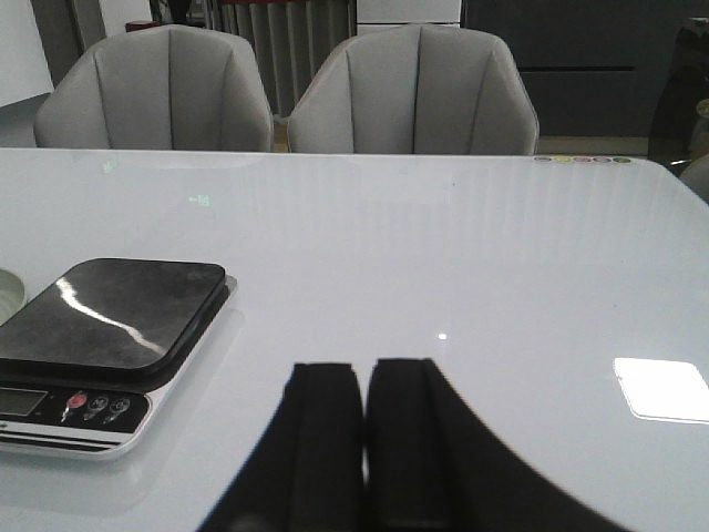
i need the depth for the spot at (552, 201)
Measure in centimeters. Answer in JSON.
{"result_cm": 68.3}

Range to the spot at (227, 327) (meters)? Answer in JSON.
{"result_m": 0.452}

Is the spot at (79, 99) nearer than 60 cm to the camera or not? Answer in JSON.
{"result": false}

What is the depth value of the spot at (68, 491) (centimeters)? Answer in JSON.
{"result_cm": 31.3}

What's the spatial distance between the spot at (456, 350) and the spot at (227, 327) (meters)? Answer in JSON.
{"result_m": 0.187}

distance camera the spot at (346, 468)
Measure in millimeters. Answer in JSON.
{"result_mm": 83}

